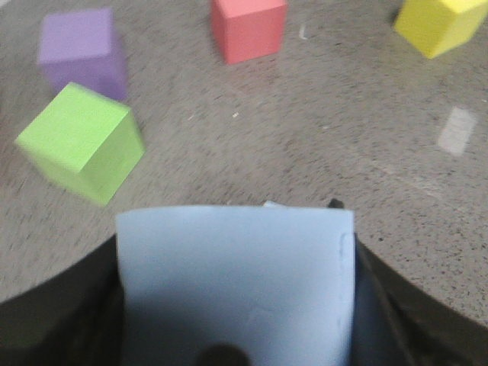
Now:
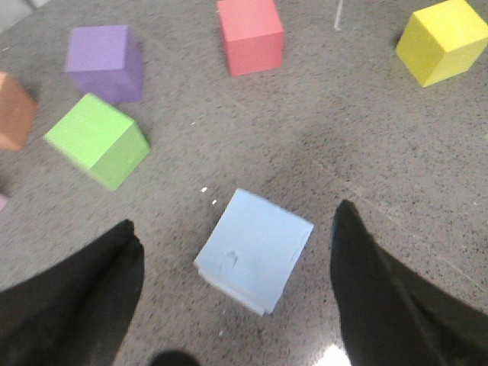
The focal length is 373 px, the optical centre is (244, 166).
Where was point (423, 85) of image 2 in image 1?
[429, 56]
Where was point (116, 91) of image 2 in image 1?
[97, 88]
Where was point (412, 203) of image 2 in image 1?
[448, 174]
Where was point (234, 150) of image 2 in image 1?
[243, 141]
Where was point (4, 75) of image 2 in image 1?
out of view
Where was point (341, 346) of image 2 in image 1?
hidden
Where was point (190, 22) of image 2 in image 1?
[170, 14]
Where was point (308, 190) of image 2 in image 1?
[334, 174]
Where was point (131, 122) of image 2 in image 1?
[126, 112]
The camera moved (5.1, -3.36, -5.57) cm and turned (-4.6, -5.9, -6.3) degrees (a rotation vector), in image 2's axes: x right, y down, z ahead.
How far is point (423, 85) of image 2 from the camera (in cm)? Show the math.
Same point in image 1: (429, 56)
Lens distortion: small
Corrected for the turn = (429, 56) rotated by (4.6, 5.9, 6.3) degrees = (499, 40)
Parallax in x = 499 - 423 = 76 px
Pixels from centre = 499 - 244 = 255 px
Depth = (focal length * move right - pixels from centre * move ahead) / parallax = (373 * 5.1 - 255 * (-5.57)) / 76 = (1902.3 - (-1420.35)) / 76 = 3322.65 / 76 = 43.7 cm
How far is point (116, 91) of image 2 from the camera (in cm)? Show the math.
Same point in image 1: (97, 88)
Lens distortion: small
Corrected for the turn = (97, 88) rotated by (4.6, 5.9, 6.3) degrees = (148, 46)
Parallax in y = 46 - 91 = -45 px
Pixels from centre = 46 - 166 = -120 px
Depth = (focal length * move down - pixels from centre * move ahead) / parallax = (373 * (-3.36) - (-120) * (-5.57)) / (-45) = (-1253.28 - 668.4) / (-45) = -1921.68 / (-45) = 42.7 cm
